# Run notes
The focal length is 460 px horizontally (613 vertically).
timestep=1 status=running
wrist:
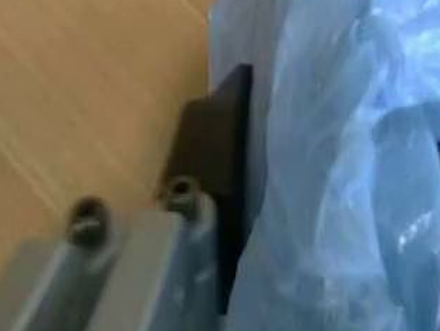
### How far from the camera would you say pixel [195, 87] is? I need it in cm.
Around 33.7 centimeters.

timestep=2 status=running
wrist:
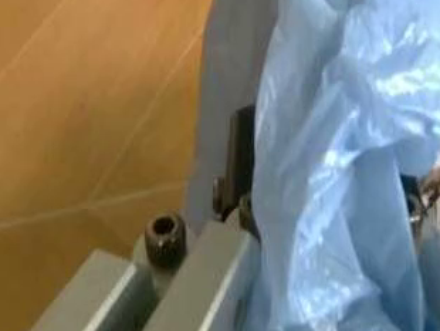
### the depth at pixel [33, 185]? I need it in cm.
Somewhere near 46.9 centimeters.

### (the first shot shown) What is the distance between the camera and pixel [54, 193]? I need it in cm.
33.1 centimeters.

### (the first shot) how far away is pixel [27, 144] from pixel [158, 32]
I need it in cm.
It comes to 10.8 centimeters.

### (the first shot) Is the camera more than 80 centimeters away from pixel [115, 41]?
nope

